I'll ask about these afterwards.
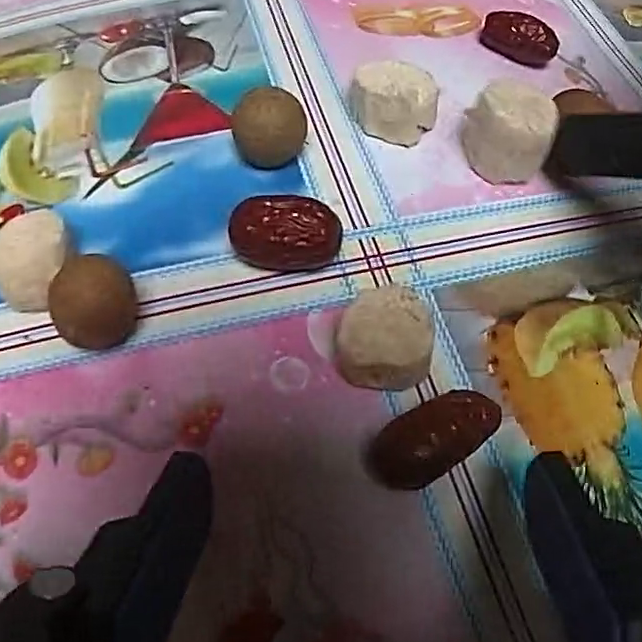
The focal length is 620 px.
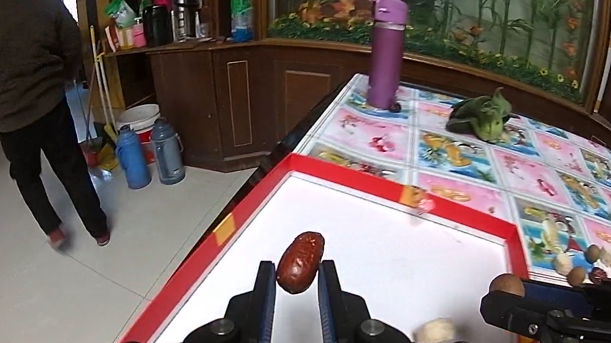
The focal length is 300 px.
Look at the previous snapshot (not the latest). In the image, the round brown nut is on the left.
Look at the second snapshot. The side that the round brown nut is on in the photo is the right.
